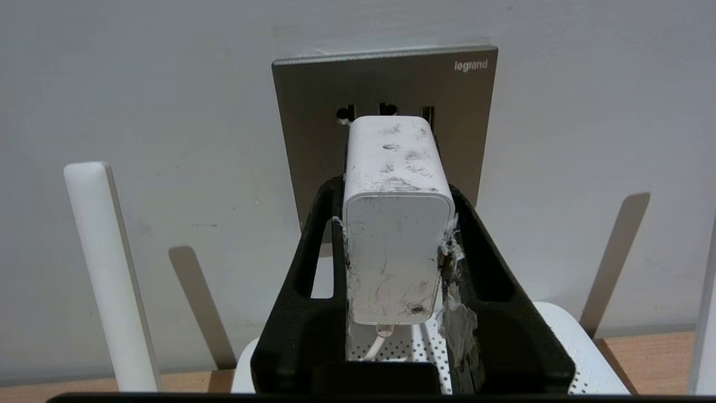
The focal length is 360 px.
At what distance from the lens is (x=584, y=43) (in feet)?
0.506

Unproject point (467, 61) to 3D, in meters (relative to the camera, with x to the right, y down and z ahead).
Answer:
(0.044, -0.058, 0.146)

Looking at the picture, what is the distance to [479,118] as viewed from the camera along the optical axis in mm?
158

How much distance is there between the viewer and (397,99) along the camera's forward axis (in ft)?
0.496

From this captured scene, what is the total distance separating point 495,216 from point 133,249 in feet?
0.607

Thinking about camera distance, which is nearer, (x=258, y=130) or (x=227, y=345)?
(x=258, y=130)

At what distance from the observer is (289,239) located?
0.186 meters

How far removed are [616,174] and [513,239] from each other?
0.198 ft

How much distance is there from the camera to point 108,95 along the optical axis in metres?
0.148

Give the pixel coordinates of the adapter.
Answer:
(391,223)

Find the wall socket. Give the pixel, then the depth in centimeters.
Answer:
(385, 83), 14.8 centimeters

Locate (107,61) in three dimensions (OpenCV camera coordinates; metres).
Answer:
(-0.099, -0.057, 0.143)

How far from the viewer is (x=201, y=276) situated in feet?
0.631

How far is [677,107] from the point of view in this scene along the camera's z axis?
17.4cm

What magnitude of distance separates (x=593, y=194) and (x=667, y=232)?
0.061 meters

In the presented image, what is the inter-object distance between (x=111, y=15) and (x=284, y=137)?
0.077m

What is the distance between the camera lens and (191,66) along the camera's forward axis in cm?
14.6
